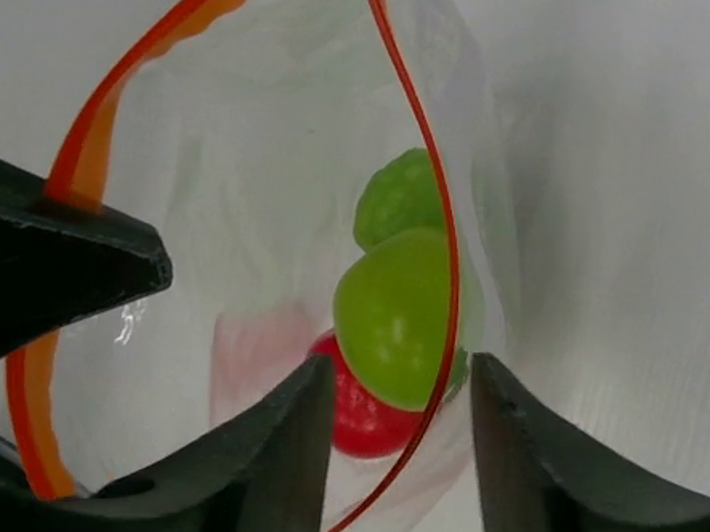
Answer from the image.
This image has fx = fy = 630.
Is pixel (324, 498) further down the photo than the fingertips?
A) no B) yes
B) yes
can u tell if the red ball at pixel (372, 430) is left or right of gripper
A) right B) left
B) left
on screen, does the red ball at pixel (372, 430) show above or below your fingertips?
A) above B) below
B) below
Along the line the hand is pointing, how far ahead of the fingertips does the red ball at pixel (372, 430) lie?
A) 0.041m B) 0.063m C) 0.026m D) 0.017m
B) 0.063m
